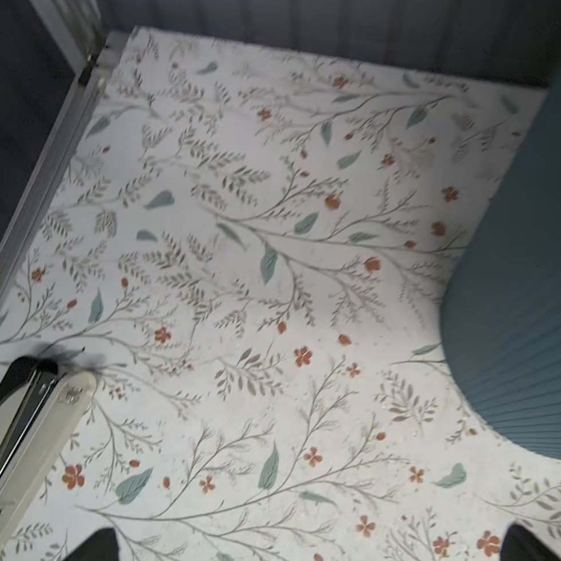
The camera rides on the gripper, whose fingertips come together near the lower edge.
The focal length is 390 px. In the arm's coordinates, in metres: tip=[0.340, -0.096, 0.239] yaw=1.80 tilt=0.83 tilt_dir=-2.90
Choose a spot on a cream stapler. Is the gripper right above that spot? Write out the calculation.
Cream stapler: at (41, 401)
Going straight down, the gripper lands at: (308, 506)
Gap right in the picture ~ -0.212 m
Gap up in the picture ~ 0.075 m
Picture right, in the arm's axes = (cos(yaw), sin(yaw)) = (cos(1.80), sin(1.80)) = (-0.227, 0.974)
Picture up, in the arm's axes = (-sin(yaw), cos(yaw)) = (-0.974, -0.227)
Move = gap right * picture right + gap up * picture up = -0.212 * (-0.227, 0.974) + 0.075 * (-0.974, -0.227) = (-0.025, -0.224) m
Target = tip + move = (0.340, -0.096) + (-0.025, -0.224) = (0.315, -0.320) m
Distance to move = sqrt((-0.025)**2 + (-0.224)**2) = 0.225 m
Lined up (within 0.02 m)? 0.225 >= 0.02, so no
